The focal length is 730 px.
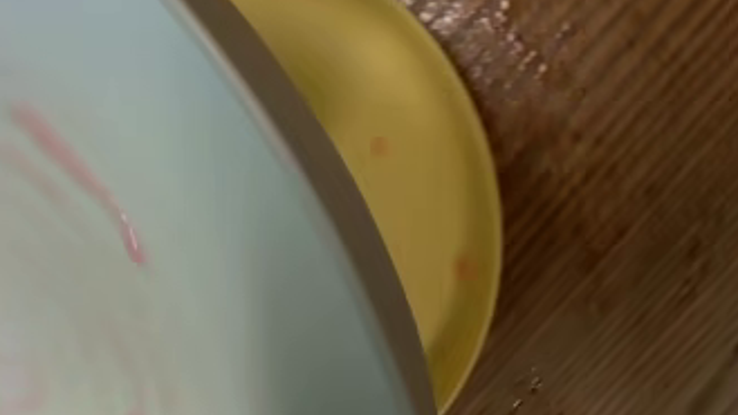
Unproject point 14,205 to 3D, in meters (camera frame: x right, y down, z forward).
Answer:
(-0.056, 0.000, 0.122)

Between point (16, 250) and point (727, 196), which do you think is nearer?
point (16, 250)

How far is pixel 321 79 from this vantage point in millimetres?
232

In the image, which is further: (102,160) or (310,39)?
(310,39)

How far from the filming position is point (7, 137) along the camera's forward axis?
0.118 m

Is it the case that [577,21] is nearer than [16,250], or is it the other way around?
[16,250]

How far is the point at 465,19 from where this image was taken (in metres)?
0.228

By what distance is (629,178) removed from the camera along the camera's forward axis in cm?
22.1

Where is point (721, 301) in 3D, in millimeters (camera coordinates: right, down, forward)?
(111, 30, 218)

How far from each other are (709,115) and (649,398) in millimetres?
92

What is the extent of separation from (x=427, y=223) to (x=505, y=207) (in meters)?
0.026

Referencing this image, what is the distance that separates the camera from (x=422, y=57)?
222 millimetres

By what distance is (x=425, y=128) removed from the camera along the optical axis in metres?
0.226

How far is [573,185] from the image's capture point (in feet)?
0.739

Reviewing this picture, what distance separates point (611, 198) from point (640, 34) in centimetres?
5.1

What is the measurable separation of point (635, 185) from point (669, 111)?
2.5cm

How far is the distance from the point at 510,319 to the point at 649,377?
48 millimetres

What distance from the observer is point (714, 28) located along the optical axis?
21.1cm

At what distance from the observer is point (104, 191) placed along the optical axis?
0.383 ft

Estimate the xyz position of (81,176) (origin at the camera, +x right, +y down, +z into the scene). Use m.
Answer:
(-0.044, -0.005, 0.117)
